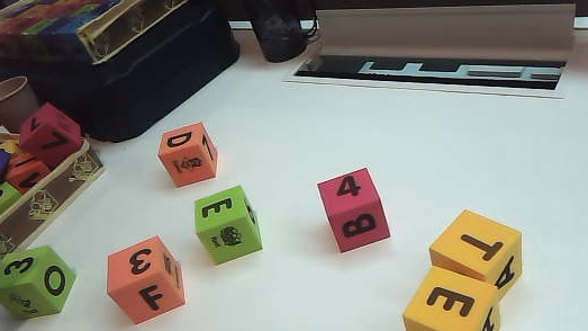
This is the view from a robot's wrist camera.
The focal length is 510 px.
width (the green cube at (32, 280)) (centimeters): 7.7
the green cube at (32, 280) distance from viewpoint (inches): 19.6
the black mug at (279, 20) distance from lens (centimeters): 78.6
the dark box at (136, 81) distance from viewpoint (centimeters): 73.0
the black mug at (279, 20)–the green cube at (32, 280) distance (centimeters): 50.7
